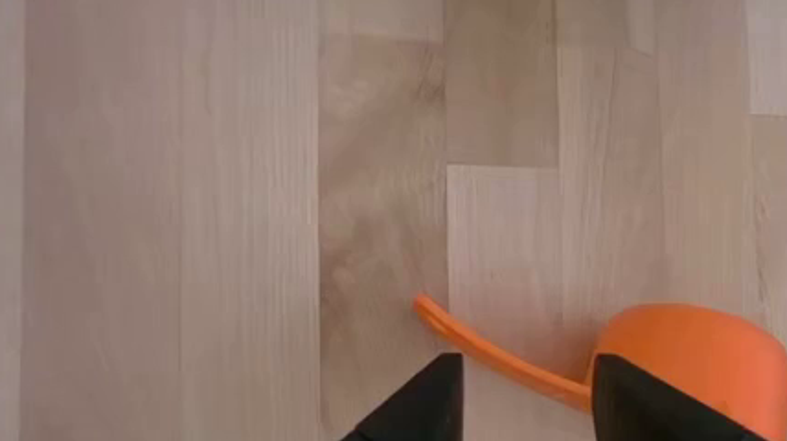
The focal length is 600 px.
Question: The orange cup is on the left or the right of the end effector?
Answer: Right

Question: Question for the scene: gripper goes 3 centimeters ahead in its facing direction — is the orange cup still beyond it?
Answer: Yep

